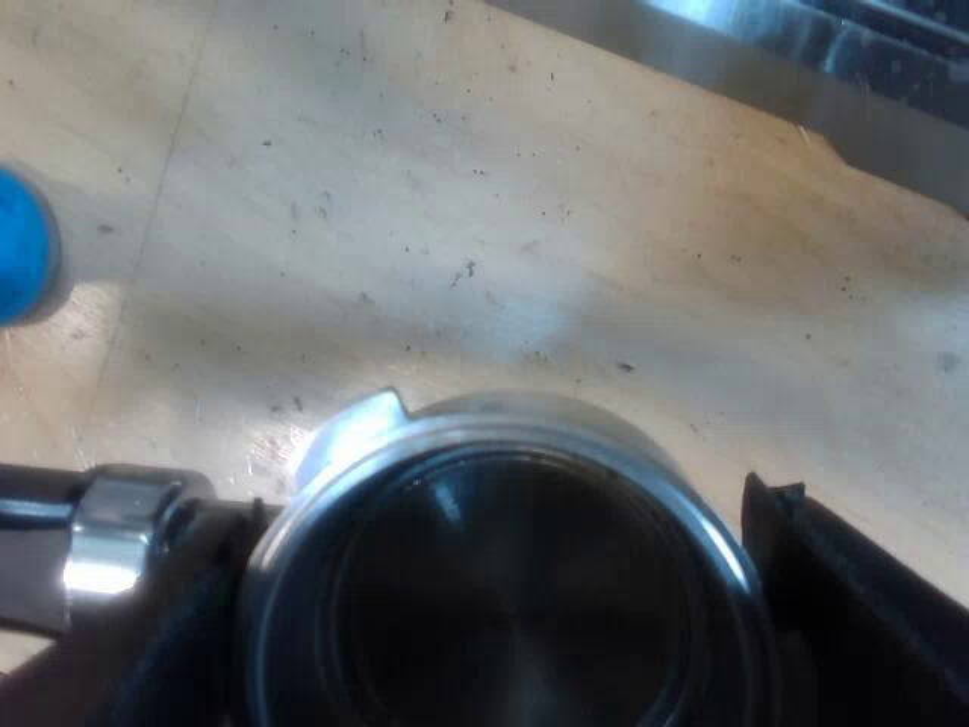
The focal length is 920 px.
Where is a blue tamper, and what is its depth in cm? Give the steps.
Location: (20, 243)
Opposite edges: (28, 188), (28, 312)
Size in pixels = 312 − 188 = 124 px
Real size ≈ 3.6 cm
Distance from the camera = focal length × real size / size in pixels = 920 × 3.6 / 124 = 26.7 cm
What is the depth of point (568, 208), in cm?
25.6
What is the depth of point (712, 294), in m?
0.252
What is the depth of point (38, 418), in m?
0.287
